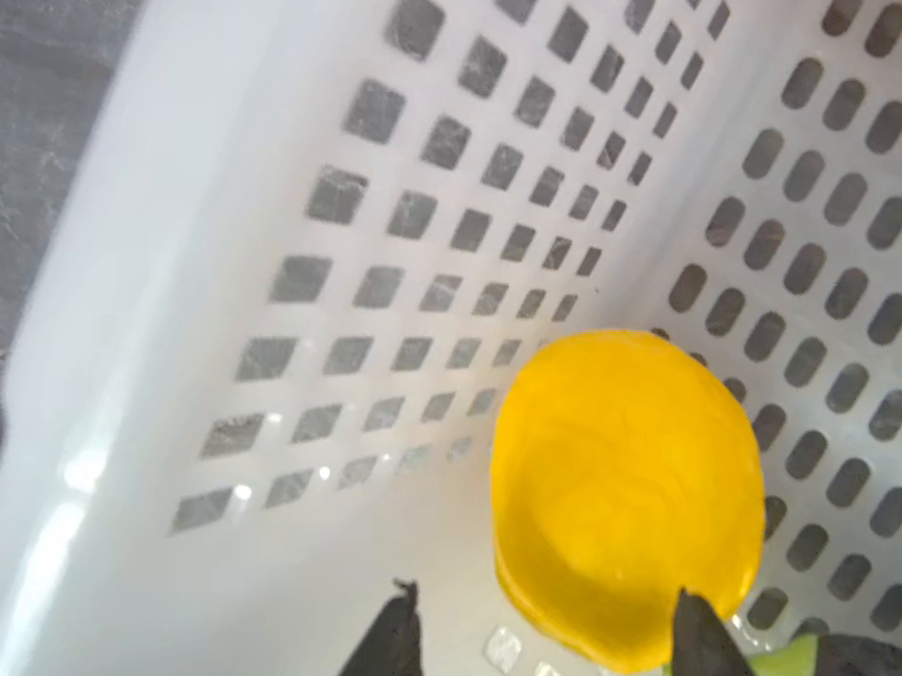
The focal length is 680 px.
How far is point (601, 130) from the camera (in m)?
0.112
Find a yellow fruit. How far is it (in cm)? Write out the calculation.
Pixel: (629, 495)
Endpoints: (490, 502), (764, 502)
Size in the image = 764 - 490 = 274 px
Real size ≈ 4.5 cm
Distance = focal length * real size / size in the image = 680 * 4.5 / 274 = 11.2 cm
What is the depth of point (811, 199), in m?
0.142
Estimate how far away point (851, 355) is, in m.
0.143
